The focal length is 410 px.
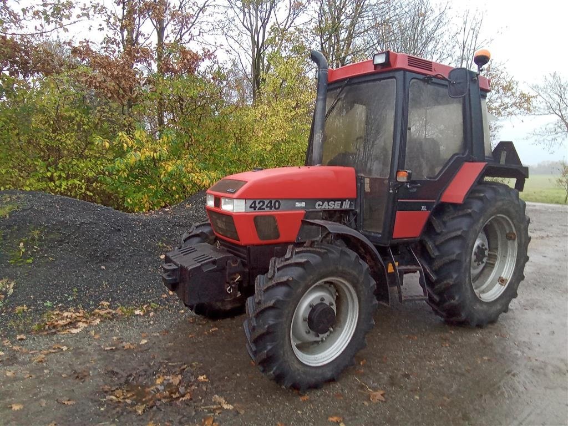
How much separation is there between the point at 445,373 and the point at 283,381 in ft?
4.45

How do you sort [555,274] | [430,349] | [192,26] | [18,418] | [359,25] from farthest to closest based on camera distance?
[359,25] > [192,26] > [555,274] > [430,349] > [18,418]

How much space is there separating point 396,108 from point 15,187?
20.9 ft

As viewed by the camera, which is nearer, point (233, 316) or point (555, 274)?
point (233, 316)

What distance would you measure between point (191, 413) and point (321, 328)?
42.1 inches

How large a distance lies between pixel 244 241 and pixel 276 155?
4.86 metres

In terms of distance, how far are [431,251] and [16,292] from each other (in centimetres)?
426

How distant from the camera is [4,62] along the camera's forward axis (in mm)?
7188

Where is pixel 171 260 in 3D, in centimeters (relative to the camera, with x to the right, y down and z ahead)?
(-98, 41, 352)

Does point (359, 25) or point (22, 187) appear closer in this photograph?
point (22, 187)

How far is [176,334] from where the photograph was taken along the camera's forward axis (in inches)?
152

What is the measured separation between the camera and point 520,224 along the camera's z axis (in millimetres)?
4344

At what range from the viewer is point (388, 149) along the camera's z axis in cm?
360

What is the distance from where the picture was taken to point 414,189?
373 cm

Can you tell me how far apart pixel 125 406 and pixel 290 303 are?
4.27 ft

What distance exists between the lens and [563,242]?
29.2ft

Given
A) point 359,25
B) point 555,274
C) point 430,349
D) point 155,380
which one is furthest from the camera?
point 359,25

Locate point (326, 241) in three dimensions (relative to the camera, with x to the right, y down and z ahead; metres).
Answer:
(0.35, 0.23, 3.33)

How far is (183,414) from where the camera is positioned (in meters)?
2.67

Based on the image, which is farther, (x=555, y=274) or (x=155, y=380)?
(x=555, y=274)

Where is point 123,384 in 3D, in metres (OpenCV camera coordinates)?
(-1.18, 1.26, 3.00)

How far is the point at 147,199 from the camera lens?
24.3 feet

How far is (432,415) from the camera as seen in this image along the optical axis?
8.94 ft
